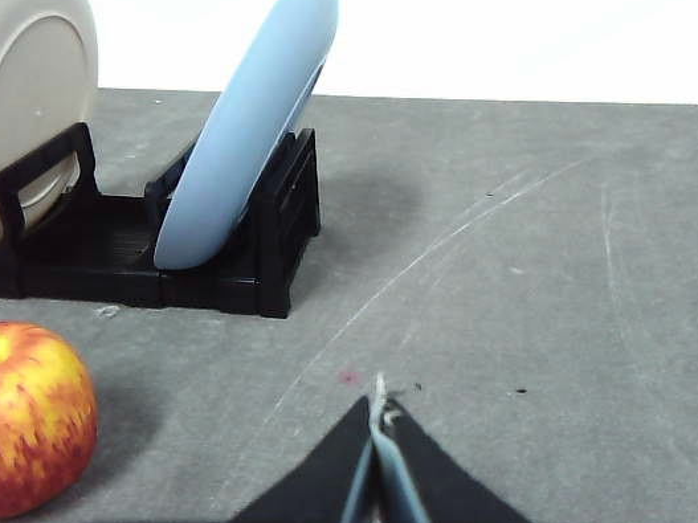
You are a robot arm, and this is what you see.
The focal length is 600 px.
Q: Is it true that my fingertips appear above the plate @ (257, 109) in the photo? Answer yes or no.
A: No
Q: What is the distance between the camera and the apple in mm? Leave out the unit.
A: 214
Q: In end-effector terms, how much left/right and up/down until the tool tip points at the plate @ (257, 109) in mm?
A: left 54, then up 54
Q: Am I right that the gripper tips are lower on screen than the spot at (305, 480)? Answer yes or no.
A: No
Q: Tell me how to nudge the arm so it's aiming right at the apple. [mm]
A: left 127, then down 44
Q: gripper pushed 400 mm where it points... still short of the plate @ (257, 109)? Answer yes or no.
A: No
